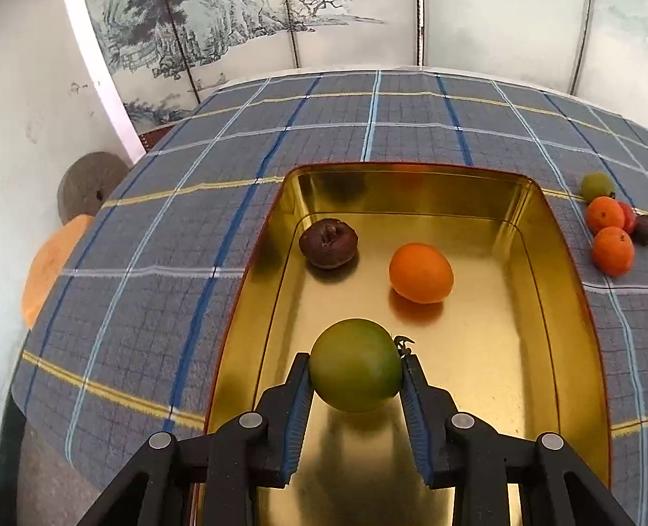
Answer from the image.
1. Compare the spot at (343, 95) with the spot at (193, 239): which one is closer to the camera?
The spot at (193, 239).
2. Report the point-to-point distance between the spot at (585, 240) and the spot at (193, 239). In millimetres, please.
Around 340 millimetres.
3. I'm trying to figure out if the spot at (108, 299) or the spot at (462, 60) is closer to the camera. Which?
The spot at (108, 299).
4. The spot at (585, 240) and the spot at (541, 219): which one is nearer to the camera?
The spot at (541, 219).
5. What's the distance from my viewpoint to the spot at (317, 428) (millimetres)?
Around 146 millimetres.
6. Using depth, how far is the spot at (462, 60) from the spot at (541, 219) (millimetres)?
Around 797 millimetres.
